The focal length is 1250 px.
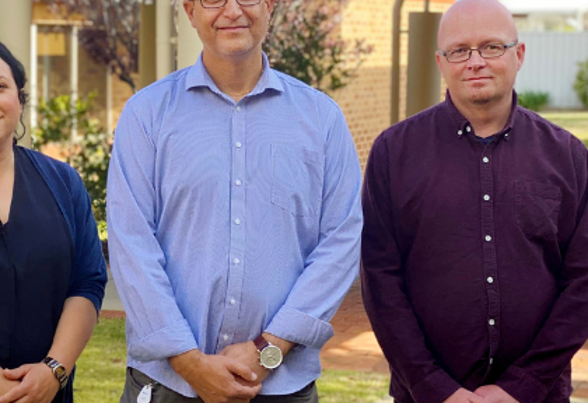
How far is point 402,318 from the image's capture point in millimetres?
3320

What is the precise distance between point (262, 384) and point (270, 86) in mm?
747

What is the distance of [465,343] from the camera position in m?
3.33

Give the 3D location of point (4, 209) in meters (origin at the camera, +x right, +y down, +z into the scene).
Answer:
(-0.74, 0.02, 3.15)

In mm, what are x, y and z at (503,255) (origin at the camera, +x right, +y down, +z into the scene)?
(547, 141, 3310)

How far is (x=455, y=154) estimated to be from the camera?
3.38m

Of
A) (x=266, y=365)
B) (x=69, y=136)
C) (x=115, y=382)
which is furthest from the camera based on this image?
(x=69, y=136)

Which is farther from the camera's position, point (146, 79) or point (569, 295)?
point (146, 79)

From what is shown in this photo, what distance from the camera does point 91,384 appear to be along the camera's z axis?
22.8 ft

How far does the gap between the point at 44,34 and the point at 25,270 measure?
1734 centimetres

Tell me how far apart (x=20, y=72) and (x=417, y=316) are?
1246 millimetres

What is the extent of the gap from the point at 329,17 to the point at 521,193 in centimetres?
1146

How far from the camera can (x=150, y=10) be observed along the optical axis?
12734 mm

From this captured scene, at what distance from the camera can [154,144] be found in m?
3.12

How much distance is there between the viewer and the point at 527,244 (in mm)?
3306

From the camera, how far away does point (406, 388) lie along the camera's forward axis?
3.41 metres

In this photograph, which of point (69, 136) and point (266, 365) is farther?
point (69, 136)

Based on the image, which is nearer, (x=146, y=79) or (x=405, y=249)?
(x=405, y=249)

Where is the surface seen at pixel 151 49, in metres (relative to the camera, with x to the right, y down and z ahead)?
(-1.46, -1.57, 12.83)

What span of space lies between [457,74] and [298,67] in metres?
8.05

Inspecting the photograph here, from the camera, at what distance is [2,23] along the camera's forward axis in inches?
354

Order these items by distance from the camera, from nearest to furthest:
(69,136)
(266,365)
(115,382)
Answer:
1. (266,365)
2. (115,382)
3. (69,136)

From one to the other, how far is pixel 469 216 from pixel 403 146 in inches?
10.8
